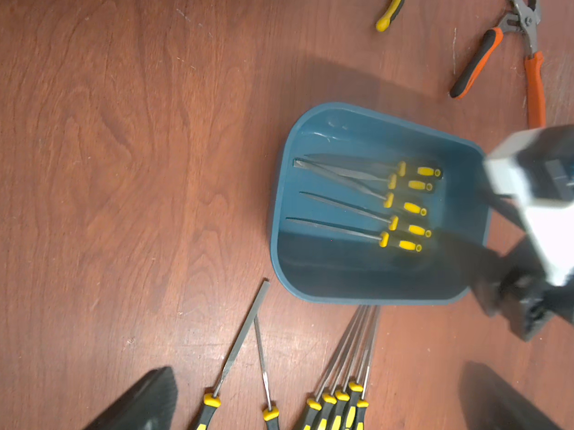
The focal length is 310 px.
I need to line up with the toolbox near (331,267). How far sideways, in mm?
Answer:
Right 13 millimetres.
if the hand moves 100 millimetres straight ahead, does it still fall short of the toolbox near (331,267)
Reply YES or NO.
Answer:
YES.
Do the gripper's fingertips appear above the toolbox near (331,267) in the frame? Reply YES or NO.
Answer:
NO.
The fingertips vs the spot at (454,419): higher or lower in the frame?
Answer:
Higher.
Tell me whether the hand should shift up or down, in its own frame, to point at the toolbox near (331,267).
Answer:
Down.
